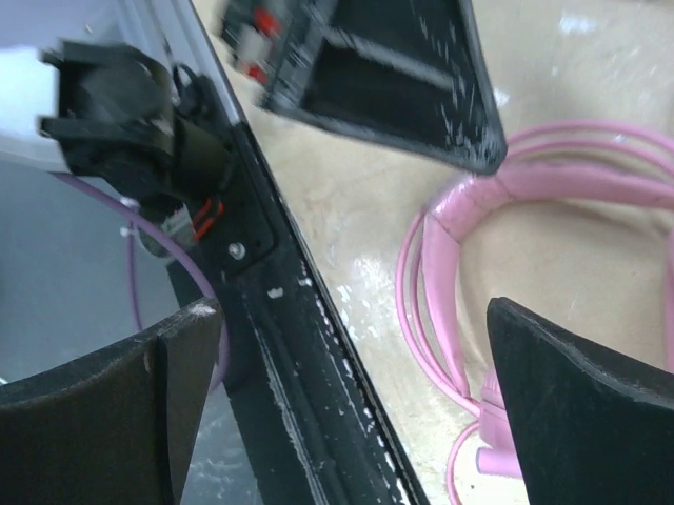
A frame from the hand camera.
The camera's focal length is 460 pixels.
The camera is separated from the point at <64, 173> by 0.318 m.
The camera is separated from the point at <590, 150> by 0.286 m.
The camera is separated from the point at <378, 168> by 0.355 m.
